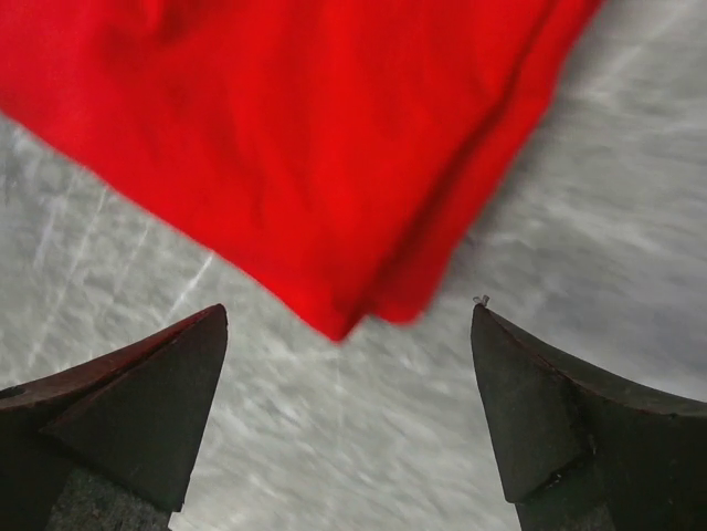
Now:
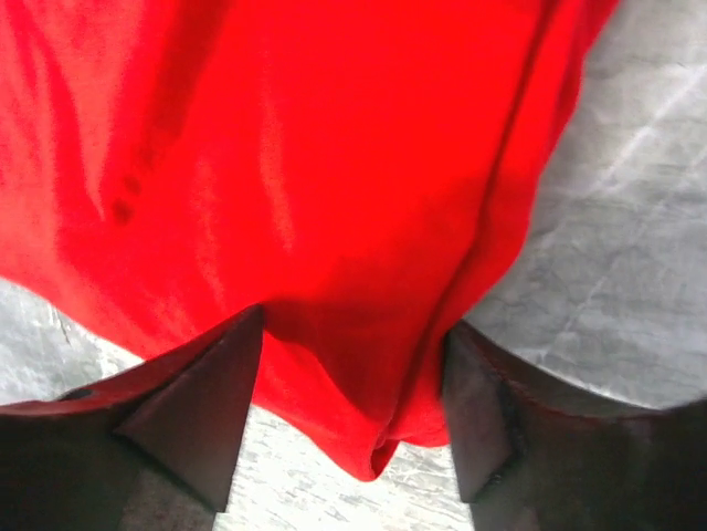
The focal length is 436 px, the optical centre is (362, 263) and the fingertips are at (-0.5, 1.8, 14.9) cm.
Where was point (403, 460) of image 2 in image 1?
[366, 328]
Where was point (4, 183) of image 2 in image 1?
out of view
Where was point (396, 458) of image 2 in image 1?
[359, 326]
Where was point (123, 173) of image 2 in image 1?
out of view
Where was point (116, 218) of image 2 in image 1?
[166, 33]
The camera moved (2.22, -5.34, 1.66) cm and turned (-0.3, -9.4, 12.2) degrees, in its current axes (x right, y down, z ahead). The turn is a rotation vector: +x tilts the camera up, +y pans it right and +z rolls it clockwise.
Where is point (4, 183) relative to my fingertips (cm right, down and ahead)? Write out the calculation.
Same point in image 1: out of view, so can't triangulate
Depth by eye ≈ 17.2 cm
Right of the camera ≈ -14.3 cm
Down from the camera ≈ -3.2 cm
Offset = (right, down, depth) - fingertips = (-14.3, -3.2, 17.2) - (-0.5, 1.8, 14.9) = (-13.8, -5.0, 2.3) cm
Between the fingers? no
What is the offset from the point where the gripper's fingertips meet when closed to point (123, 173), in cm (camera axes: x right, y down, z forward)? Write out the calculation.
Same point in image 1: out of view, so can't triangulate
Depth by eye ≈ 13.2 cm
Right of the camera = (x - centre x) × depth / focal length = (123 - 362) × 13.2 / 436 = -7.2 cm
Down from the camera = (y - centre y) × depth / focal length = (173 - 263) × 13.2 / 436 = -2.7 cm
Offset = (right, down, depth) - fingertips = (-7.2, -2.7, 13.2) - (-0.5, 1.8, 14.9) = (-6.7, -4.5, -1.7) cm
Between the fingers? no
